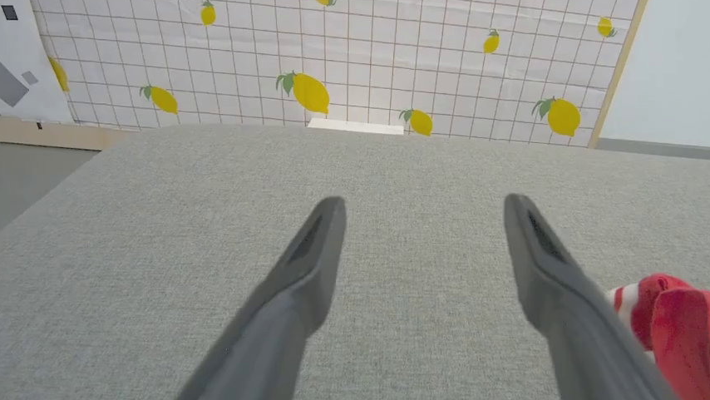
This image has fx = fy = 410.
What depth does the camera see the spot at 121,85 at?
986 millimeters

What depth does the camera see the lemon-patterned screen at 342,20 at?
835 millimeters

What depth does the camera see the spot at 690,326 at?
171 millimeters

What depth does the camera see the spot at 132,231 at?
302 millimeters

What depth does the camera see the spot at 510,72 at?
853 millimeters

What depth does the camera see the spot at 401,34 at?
837 millimeters

